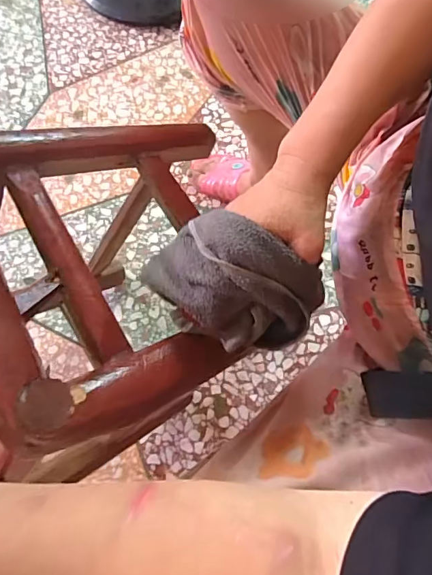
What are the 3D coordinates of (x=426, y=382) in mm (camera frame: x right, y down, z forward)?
(150, 61, 324)

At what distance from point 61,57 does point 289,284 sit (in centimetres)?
91.9

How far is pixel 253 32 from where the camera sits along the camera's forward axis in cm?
42.0

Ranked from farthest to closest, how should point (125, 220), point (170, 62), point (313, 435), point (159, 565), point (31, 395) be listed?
point (170, 62), point (125, 220), point (313, 435), point (31, 395), point (159, 565)

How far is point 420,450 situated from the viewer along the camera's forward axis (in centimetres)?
33.8

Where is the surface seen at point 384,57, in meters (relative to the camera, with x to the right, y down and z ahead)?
(0.136, -0.186, 0.316)

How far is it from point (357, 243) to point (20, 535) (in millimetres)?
310

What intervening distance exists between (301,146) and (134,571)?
0.285 meters

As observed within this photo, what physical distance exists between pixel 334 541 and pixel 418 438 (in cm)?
13.6

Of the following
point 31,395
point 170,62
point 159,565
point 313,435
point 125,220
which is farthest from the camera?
point 170,62

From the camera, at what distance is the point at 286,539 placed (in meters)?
0.245

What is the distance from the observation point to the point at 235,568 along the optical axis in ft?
0.778

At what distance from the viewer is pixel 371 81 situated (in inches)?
12.60

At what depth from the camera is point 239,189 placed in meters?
0.742

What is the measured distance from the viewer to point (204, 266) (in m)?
0.344

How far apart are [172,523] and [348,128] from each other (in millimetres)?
283

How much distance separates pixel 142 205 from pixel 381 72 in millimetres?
377

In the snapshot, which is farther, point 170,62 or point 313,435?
point 170,62

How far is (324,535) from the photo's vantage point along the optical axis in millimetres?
246

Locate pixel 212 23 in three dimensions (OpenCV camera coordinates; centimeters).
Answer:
(-0.3, -28.6, 42.4)

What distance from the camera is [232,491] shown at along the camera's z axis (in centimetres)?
27.3

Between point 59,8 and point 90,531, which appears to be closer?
point 90,531
